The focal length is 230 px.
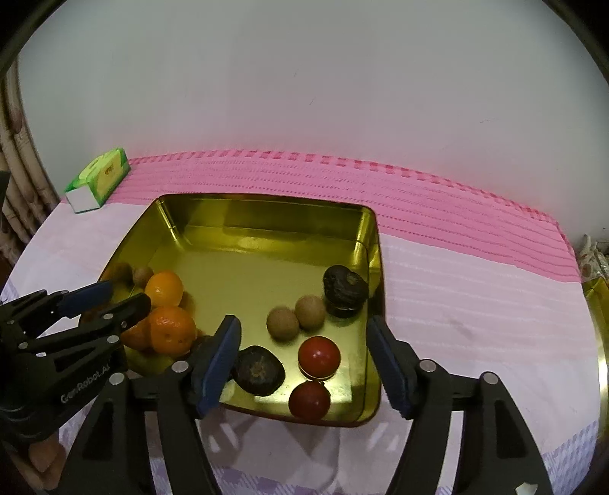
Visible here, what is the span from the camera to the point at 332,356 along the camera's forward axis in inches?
5.64

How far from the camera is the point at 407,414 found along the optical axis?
0.062 meters

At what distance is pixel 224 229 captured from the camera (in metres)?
0.253

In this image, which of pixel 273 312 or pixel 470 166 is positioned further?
pixel 470 166

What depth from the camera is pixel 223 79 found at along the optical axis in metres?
0.277

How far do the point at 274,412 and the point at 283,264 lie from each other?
0.134 metres

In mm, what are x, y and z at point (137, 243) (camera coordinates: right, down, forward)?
(-173, -16, 202)

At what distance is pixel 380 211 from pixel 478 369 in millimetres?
211

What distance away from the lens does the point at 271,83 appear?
0.278 metres

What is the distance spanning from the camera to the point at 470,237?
0.810ft

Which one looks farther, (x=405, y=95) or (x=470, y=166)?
(x=470, y=166)

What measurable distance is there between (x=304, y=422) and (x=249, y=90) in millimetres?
404

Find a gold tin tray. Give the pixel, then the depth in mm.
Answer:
(267,213), 230 mm

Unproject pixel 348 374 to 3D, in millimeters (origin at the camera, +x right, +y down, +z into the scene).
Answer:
(35, 87, 160)

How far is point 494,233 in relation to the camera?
0.250m

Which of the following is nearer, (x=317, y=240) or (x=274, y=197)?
(x=274, y=197)

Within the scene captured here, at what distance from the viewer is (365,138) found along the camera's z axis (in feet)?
1.036

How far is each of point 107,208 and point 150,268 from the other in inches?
8.67

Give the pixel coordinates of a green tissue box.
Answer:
[97,179]
